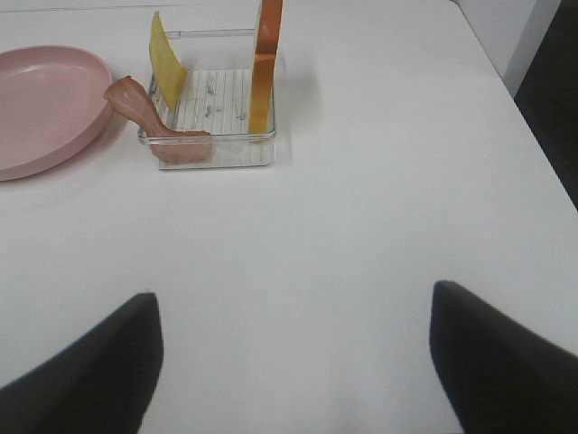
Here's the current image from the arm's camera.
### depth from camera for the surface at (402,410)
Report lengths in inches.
12.5

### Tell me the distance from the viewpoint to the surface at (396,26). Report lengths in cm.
62.8

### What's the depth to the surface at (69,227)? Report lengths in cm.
41.9

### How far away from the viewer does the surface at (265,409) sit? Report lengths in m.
0.320

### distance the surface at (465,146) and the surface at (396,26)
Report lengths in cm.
23.7

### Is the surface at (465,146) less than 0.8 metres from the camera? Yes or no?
yes

